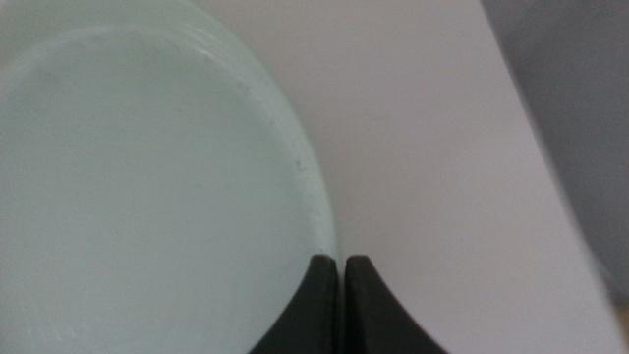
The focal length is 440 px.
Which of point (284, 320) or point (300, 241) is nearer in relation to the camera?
point (284, 320)

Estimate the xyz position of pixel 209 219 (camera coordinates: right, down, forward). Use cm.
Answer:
(-3.5, 1.4, 15.9)

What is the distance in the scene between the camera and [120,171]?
16.8 cm

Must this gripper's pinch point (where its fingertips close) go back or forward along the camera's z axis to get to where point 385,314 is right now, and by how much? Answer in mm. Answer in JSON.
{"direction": "back", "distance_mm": 32}

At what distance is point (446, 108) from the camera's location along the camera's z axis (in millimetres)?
150

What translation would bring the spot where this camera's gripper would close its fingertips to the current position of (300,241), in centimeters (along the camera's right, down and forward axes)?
(-1.0, -1.1, 3.3)

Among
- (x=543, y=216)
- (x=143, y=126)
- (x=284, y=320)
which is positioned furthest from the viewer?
(x=143, y=126)

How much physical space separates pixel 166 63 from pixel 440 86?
9.8 cm

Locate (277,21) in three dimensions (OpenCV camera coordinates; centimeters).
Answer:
(-1.1, -5.7, 16.1)

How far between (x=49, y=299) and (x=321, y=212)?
111 millimetres

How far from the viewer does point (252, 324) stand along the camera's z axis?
15.4 centimetres

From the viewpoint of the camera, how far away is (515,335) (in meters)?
0.15

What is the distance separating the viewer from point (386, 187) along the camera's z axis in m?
0.15

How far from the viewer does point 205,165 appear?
160 millimetres

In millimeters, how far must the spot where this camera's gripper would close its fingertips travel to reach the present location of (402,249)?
43

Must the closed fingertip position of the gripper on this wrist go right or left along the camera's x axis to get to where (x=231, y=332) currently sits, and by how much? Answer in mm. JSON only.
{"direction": "left", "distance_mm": 34}

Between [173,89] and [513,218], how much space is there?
0.415ft

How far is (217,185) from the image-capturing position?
0.521ft

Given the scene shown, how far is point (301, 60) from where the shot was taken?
0.16m

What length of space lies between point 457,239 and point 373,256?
0.03 metres

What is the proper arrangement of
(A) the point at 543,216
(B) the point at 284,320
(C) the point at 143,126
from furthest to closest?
(C) the point at 143,126, (A) the point at 543,216, (B) the point at 284,320

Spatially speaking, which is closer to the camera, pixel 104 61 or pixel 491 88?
pixel 491 88

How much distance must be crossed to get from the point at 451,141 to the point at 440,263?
4.1 cm

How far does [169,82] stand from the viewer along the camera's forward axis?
164 mm

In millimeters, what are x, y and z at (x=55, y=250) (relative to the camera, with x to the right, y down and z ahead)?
(-98, 28, 174)

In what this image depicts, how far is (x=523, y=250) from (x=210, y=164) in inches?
4.33

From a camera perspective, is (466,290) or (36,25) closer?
(466,290)
